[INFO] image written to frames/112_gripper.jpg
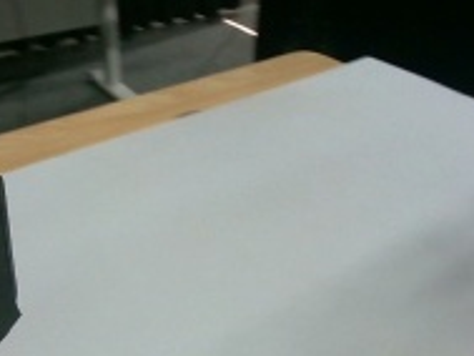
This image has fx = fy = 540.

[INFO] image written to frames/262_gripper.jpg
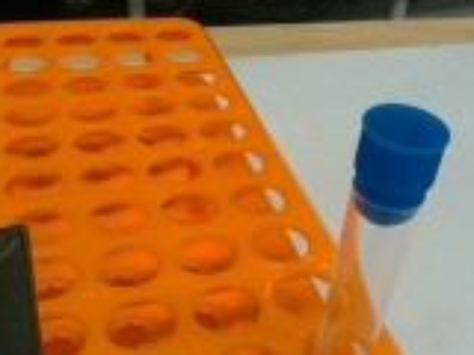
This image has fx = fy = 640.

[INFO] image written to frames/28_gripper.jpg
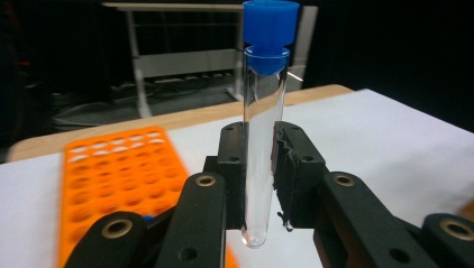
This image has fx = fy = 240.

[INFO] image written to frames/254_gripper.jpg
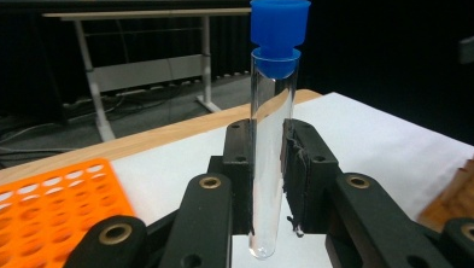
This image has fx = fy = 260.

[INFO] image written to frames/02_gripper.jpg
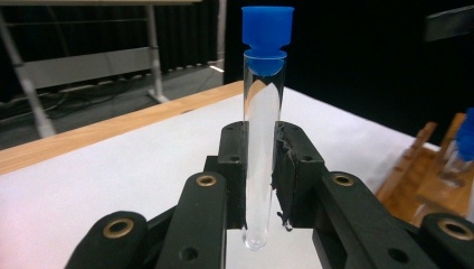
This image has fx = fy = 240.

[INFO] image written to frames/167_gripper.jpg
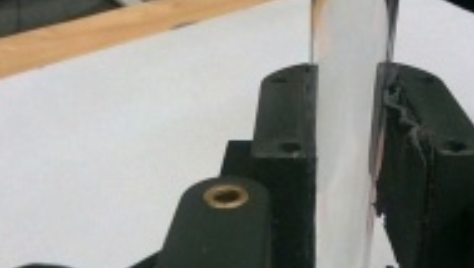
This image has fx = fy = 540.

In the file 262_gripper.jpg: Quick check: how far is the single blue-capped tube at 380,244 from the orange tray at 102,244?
9.1 cm
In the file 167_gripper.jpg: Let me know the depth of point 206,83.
41.9 cm
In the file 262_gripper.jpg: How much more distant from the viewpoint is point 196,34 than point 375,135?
20.3 cm
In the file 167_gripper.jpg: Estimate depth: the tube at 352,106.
7.9 cm
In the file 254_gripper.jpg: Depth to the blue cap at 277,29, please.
5.8 cm
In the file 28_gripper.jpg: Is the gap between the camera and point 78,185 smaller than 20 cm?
no
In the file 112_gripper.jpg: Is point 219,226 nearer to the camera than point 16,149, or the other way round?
point 219,226
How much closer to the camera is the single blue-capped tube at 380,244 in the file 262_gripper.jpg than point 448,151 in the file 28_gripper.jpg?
31.1 cm
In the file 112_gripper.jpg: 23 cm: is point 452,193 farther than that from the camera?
yes
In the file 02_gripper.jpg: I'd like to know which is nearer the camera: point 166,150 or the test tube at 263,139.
the test tube at 263,139
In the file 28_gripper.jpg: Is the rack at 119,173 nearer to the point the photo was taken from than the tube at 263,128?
no
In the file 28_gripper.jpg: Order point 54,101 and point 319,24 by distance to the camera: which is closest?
point 319,24
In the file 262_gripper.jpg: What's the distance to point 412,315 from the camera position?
23.4 cm
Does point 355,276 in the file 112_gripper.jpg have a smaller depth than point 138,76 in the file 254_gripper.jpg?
yes
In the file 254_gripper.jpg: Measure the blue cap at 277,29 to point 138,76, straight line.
179.3 cm
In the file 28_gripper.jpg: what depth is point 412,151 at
43.1 cm
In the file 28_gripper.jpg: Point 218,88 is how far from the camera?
217.1 cm
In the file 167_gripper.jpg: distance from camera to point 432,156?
7.4 cm
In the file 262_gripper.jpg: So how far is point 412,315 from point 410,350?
1.8 cm
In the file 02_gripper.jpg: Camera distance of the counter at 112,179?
31.0 cm
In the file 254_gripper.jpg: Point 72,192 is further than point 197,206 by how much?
22.6 cm
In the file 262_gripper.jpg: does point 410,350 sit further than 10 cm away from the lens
yes
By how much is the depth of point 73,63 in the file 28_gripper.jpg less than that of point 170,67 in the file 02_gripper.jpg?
82.0 cm
